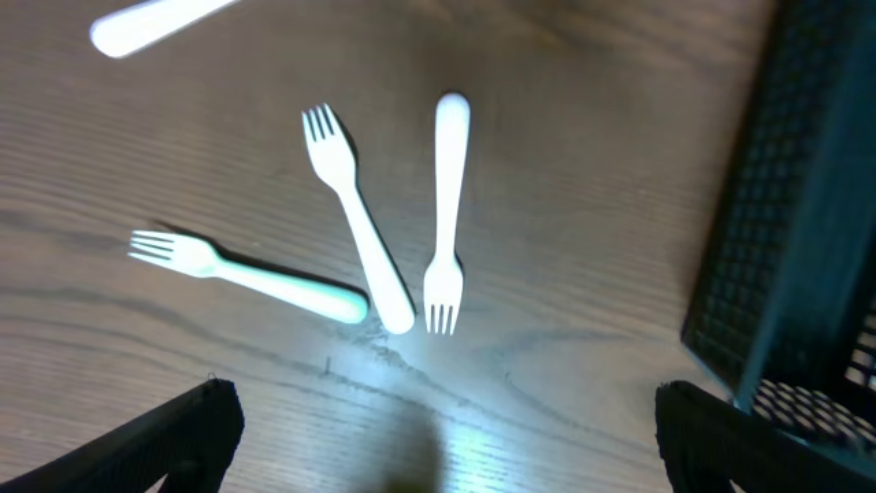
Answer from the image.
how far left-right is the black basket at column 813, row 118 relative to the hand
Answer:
Measured sideways from the fingers, the position of the black basket at column 813, row 118 is 18.8 cm to the right.
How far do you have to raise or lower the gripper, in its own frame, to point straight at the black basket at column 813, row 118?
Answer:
The gripper's vertical error to the black basket at column 813, row 118, expressed in its own frame, is 3.3 cm up.
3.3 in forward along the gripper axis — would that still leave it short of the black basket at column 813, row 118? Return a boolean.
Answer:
True
